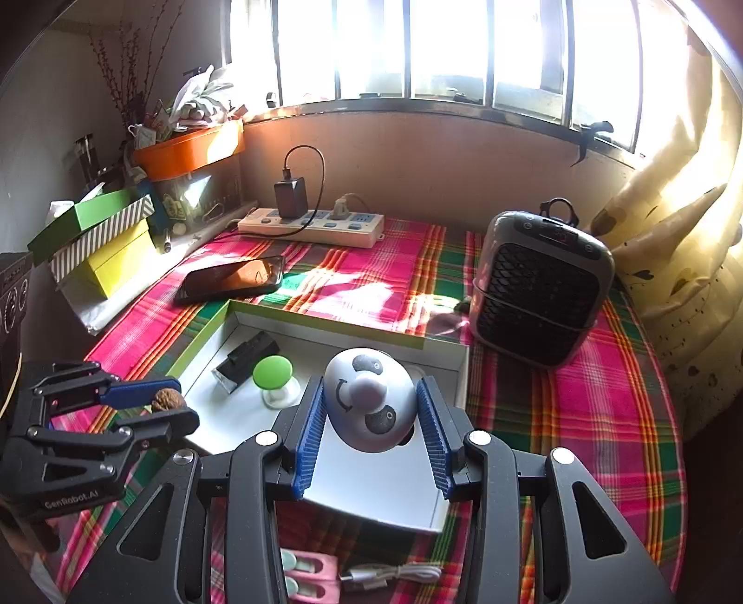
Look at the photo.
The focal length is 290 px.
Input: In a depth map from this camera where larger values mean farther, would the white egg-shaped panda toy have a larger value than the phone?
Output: no
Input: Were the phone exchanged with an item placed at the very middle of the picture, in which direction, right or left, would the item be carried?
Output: left
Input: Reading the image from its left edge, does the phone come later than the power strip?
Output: no
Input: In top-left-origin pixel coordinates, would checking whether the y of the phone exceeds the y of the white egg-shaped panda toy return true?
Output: no
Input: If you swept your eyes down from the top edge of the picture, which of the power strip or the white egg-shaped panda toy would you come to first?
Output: the power strip
